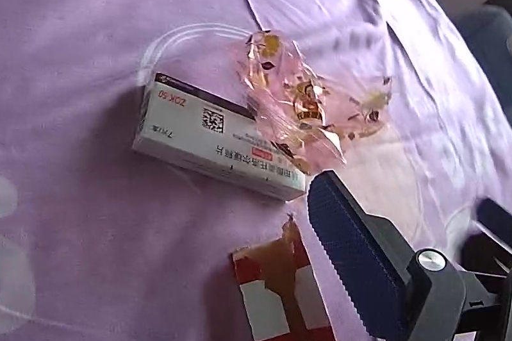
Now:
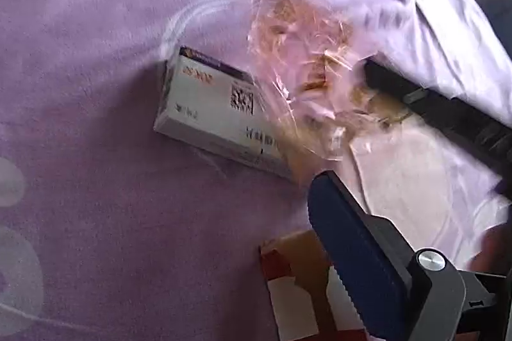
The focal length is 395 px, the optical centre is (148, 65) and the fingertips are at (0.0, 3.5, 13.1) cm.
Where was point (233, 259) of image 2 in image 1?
[207, 265]
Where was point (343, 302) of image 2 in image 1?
[314, 302]
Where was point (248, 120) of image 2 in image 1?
[219, 139]
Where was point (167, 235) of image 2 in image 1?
[146, 243]
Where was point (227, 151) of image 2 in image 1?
[200, 167]
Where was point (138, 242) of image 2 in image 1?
[120, 250]
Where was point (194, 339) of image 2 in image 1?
[173, 338]
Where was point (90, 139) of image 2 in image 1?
[74, 158]
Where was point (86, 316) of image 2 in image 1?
[74, 316]
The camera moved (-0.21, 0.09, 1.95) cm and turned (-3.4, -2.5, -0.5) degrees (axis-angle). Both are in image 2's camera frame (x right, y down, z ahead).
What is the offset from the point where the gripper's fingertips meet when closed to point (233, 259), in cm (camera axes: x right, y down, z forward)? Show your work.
Match in image 1: (207, 265)
Lens distortion: too large to triangulate
Estimated depth: about 16.0 cm
Right of the camera: about 3.8 cm
Down from the camera: about 8.7 cm
From the fingertips = (right, down, depth) - fingertips = (3.8, 8.7, 16.0) - (0.0, 3.5, 13.1) = (3.8, 5.2, 2.9) cm
Would closing now pinch that exact spot? no
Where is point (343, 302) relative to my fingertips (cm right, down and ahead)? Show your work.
Match in image 1: (314, 302)
Lens distortion: too large to triangulate
Estimated depth: about 13.1 cm
Right of the camera: about 8.3 cm
Down from the camera: about 10.1 cm
From the fingertips = (right, down, depth) - fingertips = (8.3, 10.1, 13.1) - (0.0, 3.5, 13.1) = (8.3, 6.6, 0.0) cm
Would closing now pinch that exact spot? no
